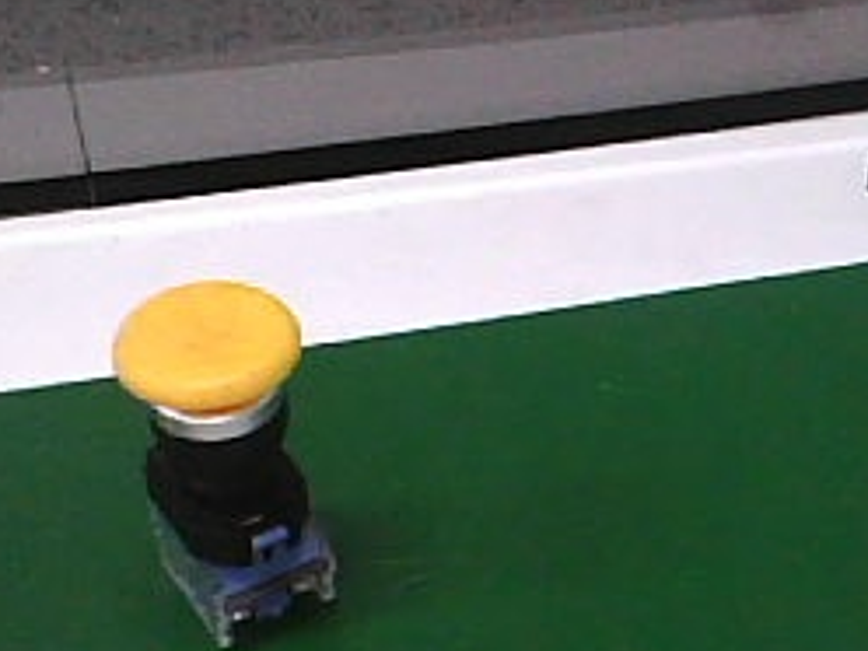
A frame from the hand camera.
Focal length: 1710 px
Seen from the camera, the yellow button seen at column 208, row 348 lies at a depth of 33.6 centimetres.
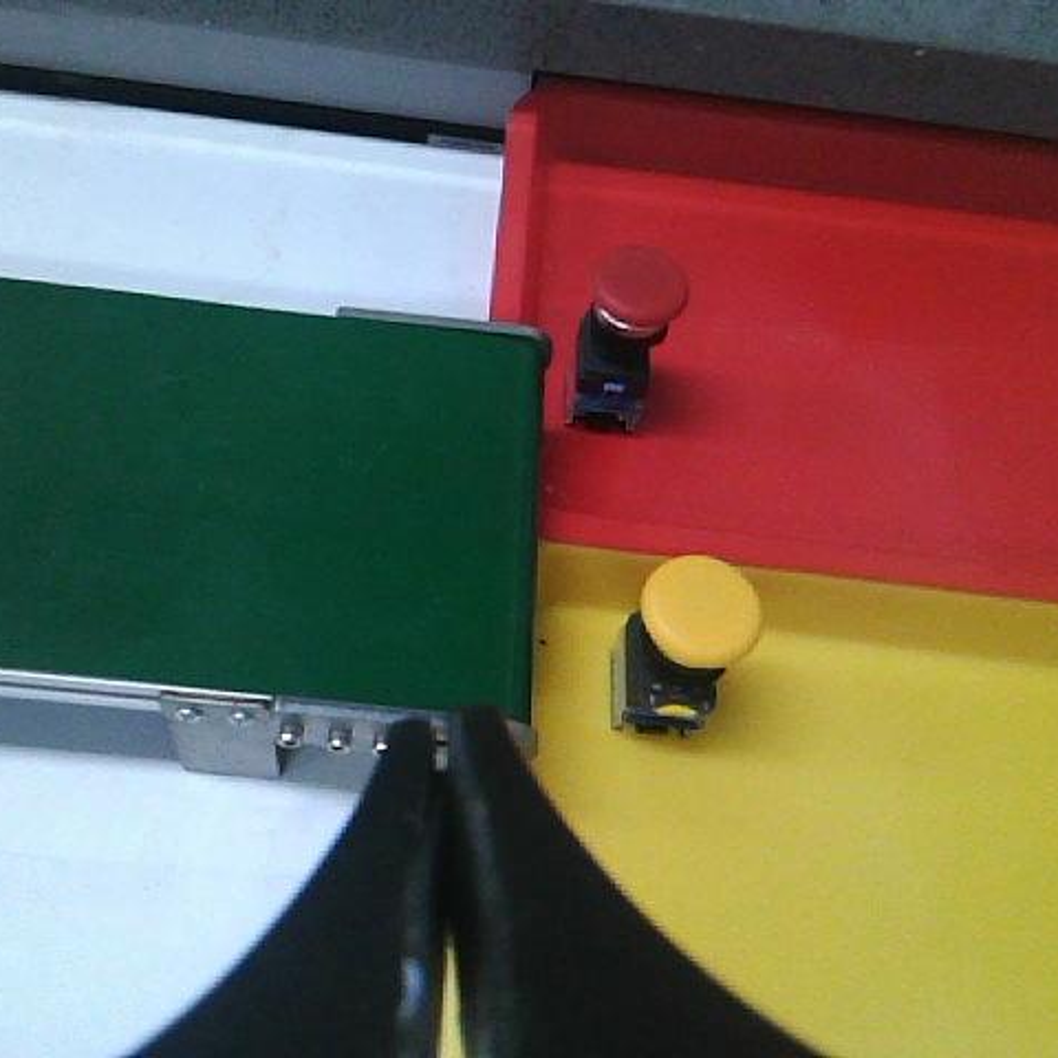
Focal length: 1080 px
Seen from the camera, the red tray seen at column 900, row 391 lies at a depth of 48.2 centimetres.
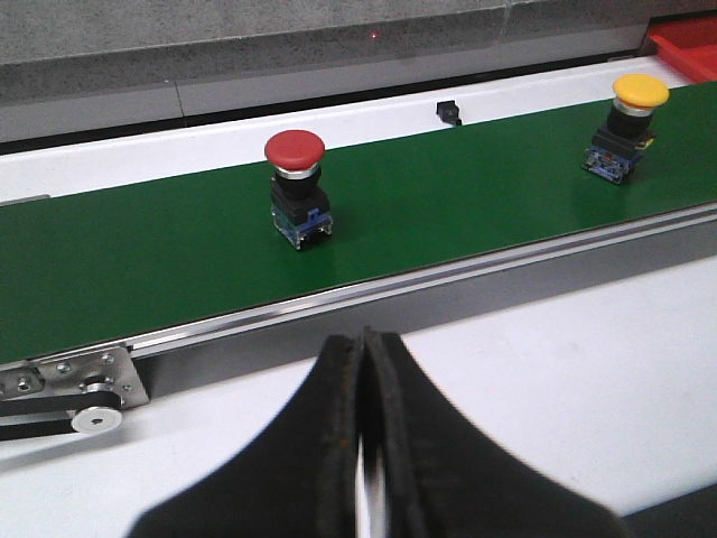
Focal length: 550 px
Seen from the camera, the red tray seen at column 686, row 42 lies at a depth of 73.1 centimetres.
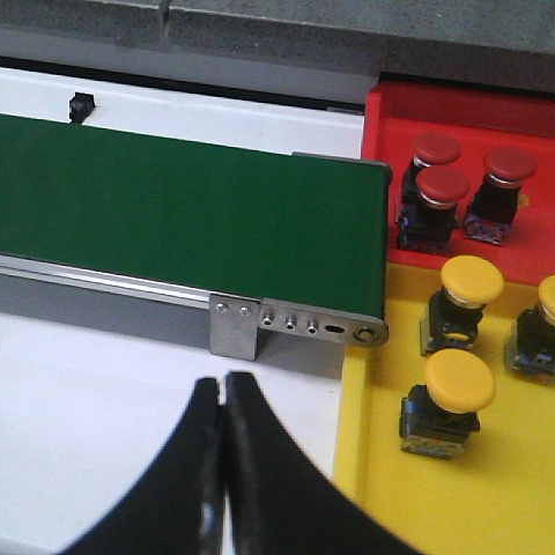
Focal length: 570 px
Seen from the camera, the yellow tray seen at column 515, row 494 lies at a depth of 34.7 centimetres.
